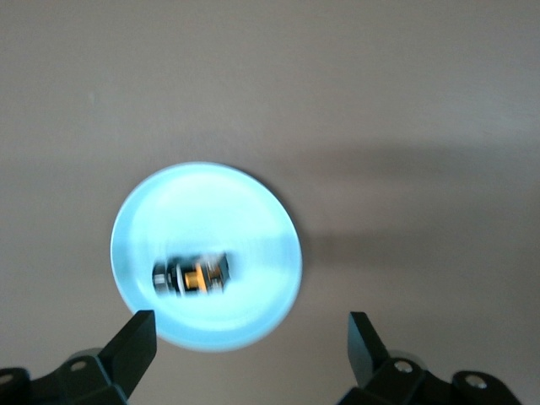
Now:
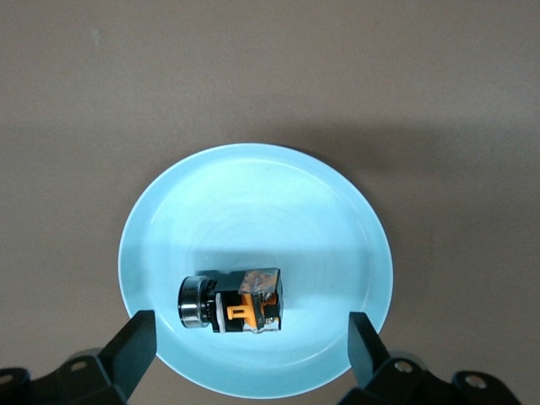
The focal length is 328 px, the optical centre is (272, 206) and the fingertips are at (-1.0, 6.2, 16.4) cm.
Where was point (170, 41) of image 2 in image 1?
[143, 98]
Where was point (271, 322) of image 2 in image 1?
[216, 288]
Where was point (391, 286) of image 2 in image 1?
[301, 260]
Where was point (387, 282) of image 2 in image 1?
[297, 257]
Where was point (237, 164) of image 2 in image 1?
[189, 178]
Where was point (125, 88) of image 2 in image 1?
[112, 131]
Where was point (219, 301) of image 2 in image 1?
[179, 273]
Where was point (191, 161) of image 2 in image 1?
[156, 178]
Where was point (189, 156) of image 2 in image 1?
[155, 174]
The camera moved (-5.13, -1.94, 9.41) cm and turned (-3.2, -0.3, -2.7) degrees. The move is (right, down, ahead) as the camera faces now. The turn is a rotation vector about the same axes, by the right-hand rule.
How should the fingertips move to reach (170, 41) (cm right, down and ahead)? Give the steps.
In image 1: (143, 98)
Lens distortion: small
Without the rotation = (143, 98) rotated by (3.2, 0.3, 2.7) degrees = (148, 71)
Parallax in y = 71 - 41 = 30 px
Pixels from centre = 71 - 206 = -135 px
Depth = (focal length * move down - pixels from centre * move ahead) / parallax = (328 * (-1.94) - (-135) * 9.41) / 30 = (-636.32 - (-1270.35)) / 30 = 634.03 / 30 = 21.1 cm
Right of the camera = (x - centre x) * depth / focal length = (170 - 272) * 21.1 / 328 = -6.6 cm
Down from the camera = (y - centre y) * depth / focal length = (41 - 206) * 21.1 / 328 = -10.6 cm
Offset = (right, down, depth) - fingertips = (-6.6, -10.6, 21.1) - (-1.0, 6.2, 16.4) = (-5.6, -16.8, 4.7) cm
Would closing now pinch that exact spot? no
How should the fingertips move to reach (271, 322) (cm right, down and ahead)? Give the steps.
In image 1: (216, 288)
Lens distortion: small
Without the rotation = (216, 288) rotated by (3.2, 0.3, 2.7) degrees = (215, 266)
Parallax in x = 215 - 271 = -56 px
Pixels from centre = 215 - 272 = -57 px
Depth = (focal length * move right - pixels from centre * move ahead) / parallax = (328 * (-5.13) - (-57) * 9.41) / (-56) = (-1682.64 - (-536.37)) / (-56) = -1146.27 / (-56) = 20.5 cm
Right of the camera = (x - centre x) * depth / focal length = (271 - 272) * 20.5 / 328 = -0.1 cm
Down from the camera = (y - centre y) * depth / focal length = (322 - 206) * 20.5 / 328 = 7.2 cm
Offset = (right, down, depth) - fingertips = (-0.1, 7.2, 20.5) - (-1.0, 6.2, 16.4) = (0.9, 1.0, 4.1) cm
Would closing now pinch that exact spot? no
